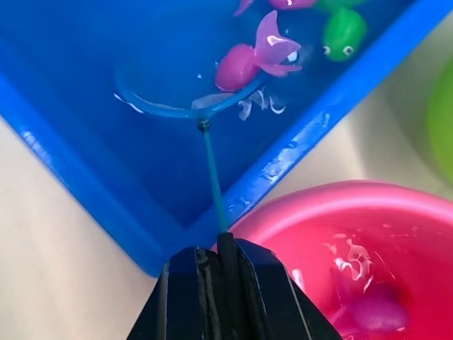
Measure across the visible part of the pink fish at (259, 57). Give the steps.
Physical span ≈ 3.8 cm
Edge pixels: (217, 87), (287, 38)
Apparent span = √((287 - 217)² + (87 - 38)²) = 85 px
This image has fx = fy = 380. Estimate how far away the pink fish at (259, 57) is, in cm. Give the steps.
Depth = focal length × physical span / apparent span = 380 × 3.8 / 85 = 17.0 cm
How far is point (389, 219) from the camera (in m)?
0.127
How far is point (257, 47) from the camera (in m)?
0.170
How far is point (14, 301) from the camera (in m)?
0.203
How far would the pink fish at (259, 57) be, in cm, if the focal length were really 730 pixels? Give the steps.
Depth = focal length × physical span / apparent span = 730 × 3.8 / 85 = 32.6 cm
